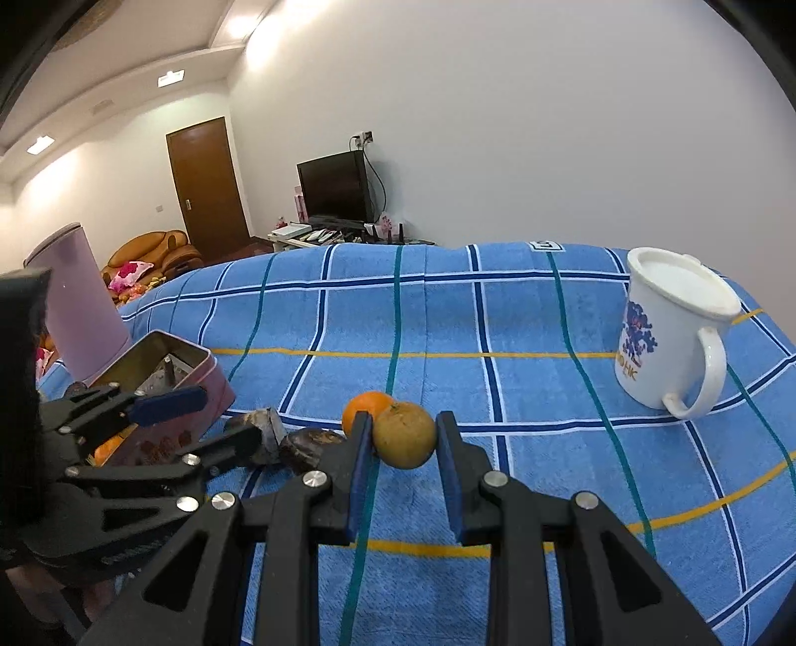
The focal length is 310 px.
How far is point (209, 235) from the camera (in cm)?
346.5
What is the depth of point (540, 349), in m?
0.242
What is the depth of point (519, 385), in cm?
21.1
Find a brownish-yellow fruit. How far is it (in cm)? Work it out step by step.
Pixel: (404, 431)
Edge pixels: (372, 435), (436, 435)
Apparent size = 436 - 372 = 64 px
Actual size ~ 2.3 cm
Depth = focal length * actual size / apparent size = 310 * 2.3 / 64 = 11.1 cm
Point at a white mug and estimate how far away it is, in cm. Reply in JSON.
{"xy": [659, 377], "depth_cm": 15.4}
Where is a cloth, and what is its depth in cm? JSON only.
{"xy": [504, 337], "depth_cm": 25.8}
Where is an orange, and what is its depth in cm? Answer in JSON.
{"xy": [371, 402], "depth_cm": 16.9}
